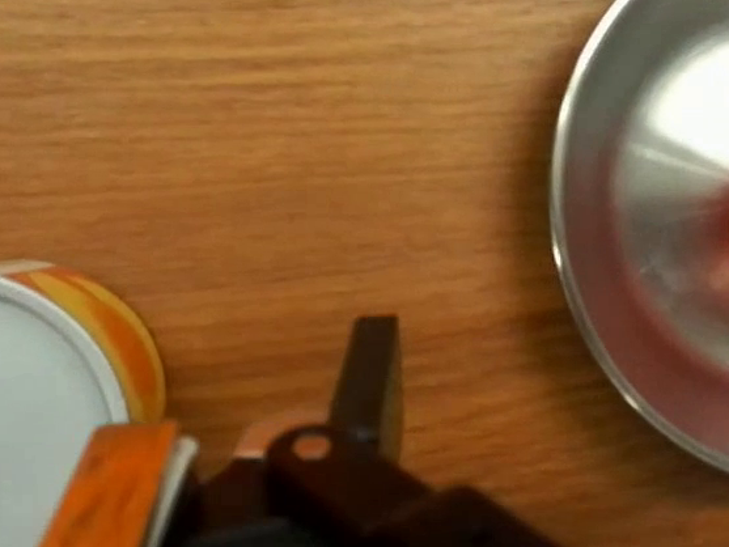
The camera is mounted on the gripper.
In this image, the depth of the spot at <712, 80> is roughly 229 mm.
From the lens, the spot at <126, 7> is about 228 mm away.
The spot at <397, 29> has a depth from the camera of 230 mm.
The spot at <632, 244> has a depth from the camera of 226 mm.
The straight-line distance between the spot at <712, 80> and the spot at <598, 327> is 73 mm.
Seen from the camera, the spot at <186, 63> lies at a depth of 229 mm.
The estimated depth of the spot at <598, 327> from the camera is 207 mm.
